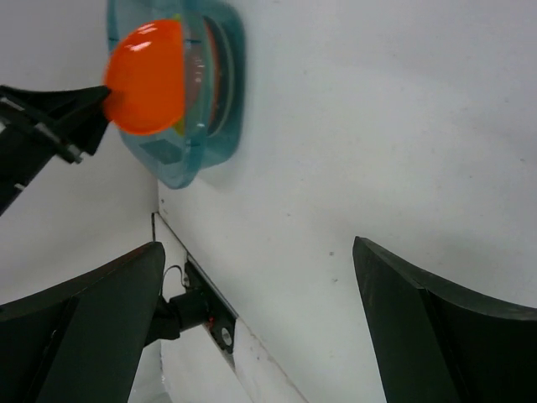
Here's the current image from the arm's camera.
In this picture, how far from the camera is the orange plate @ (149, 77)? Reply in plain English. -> Depth: 40.0cm.
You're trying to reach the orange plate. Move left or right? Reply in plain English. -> Left.
